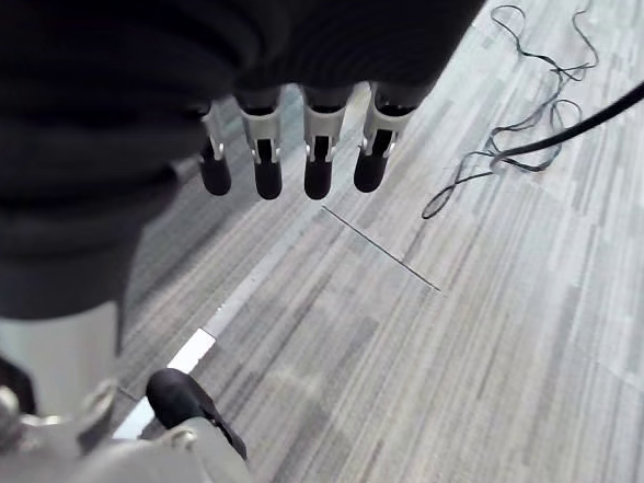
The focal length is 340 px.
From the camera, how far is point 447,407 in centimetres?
58.2

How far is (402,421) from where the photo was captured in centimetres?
55.7

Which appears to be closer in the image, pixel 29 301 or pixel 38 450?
pixel 29 301

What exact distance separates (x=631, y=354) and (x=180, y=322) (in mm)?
898

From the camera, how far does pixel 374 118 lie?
13.5cm

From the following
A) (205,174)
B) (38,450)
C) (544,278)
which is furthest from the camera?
(544,278)

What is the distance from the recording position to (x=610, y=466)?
1.961 ft

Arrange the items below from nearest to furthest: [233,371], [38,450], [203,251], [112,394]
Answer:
[112,394], [38,450], [233,371], [203,251]

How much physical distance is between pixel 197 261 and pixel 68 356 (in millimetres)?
563

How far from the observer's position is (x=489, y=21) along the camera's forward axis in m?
1.142

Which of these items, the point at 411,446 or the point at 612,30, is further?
the point at 612,30

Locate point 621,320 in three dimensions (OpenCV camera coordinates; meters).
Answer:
(0.646, 0.171, 0.749)

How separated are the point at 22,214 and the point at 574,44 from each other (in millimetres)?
1575

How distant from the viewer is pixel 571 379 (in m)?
0.658

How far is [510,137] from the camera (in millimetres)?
928

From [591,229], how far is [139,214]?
3.413 feet

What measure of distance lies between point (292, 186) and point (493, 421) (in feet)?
1.880

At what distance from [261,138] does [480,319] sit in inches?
25.38

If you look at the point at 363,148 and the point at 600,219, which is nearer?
the point at 363,148

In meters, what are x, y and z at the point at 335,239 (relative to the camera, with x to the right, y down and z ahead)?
(0.027, -0.004, 0.685)

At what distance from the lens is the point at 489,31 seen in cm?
111.7

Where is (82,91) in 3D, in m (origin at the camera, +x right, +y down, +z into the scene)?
(-0.033, -0.021, 0.048)

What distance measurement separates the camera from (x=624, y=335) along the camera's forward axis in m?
0.733
